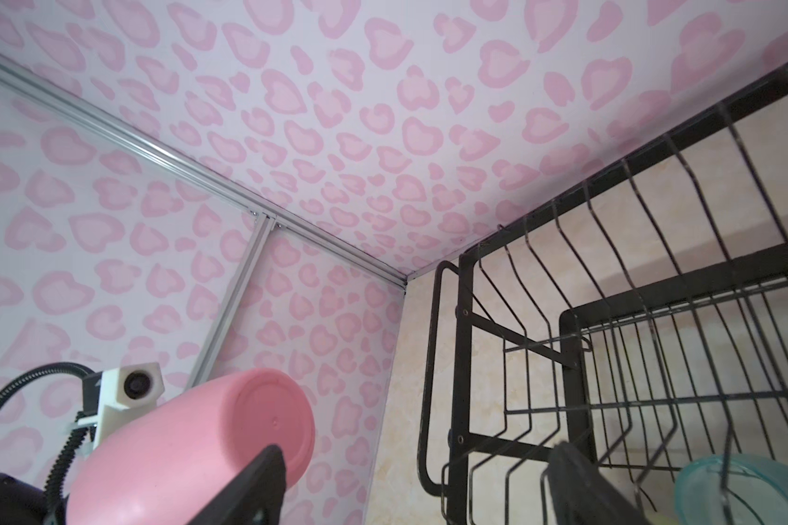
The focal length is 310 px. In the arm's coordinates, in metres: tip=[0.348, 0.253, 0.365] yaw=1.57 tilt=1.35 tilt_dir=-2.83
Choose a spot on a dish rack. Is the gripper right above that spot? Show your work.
Dish rack: pixel (692, 358)
Where the gripper would land: (692, 516)
Error right in the picture ≈ 0.024 m
Error up in the picture ≈ 0.134 m
Picture right, in the arm's axes = (cos(yaw), sin(yaw)) = (cos(1.57), sin(1.57)) = (0.001, 1.000)
Picture up, in the arm's axes = (-sin(yaw), cos(yaw)) = (-1.000, 0.001)
Move = error right × picture right + error up × picture up = 0.024 × (0.001, 1.000) + 0.134 × (-1.000, 0.001) = (-0.134, 0.024) m
Target = tip + move = (0.348, 0.253) + (-0.134, 0.024) = (0.214, 0.277) m
Length of the move = √((-0.134)² + 0.024²) = 0.136 m
Lined up (within 0.02 m)? 0.136 ≥ 0.02, so no
